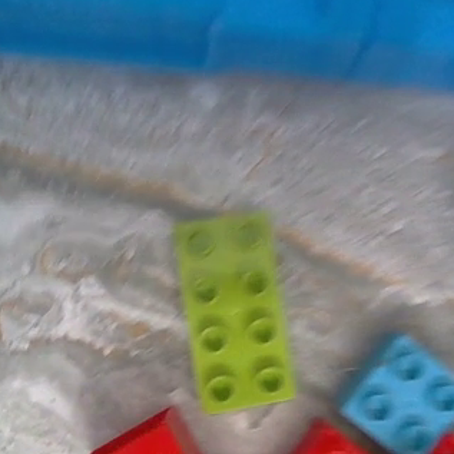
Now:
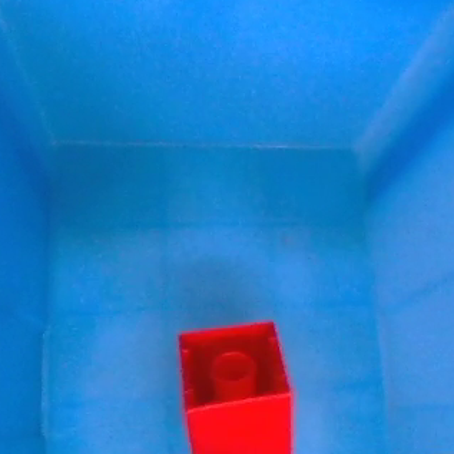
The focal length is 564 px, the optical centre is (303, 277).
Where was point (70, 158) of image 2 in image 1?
out of view
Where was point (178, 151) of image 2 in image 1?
out of view
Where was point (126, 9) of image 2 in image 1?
out of view
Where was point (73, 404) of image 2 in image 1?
out of view
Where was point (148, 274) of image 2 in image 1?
out of view
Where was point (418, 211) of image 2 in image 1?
out of view
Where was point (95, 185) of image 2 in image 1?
out of view
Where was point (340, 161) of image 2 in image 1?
out of view
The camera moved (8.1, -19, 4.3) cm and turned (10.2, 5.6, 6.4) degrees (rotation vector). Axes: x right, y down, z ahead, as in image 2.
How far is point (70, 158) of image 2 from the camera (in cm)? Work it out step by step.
Same point in image 1: out of view, so can't triangulate
Depth ~ 21.6 cm
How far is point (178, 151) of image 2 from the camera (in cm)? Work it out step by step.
Same point in image 1: out of view, so can't triangulate
Depth ~ 22.7 cm
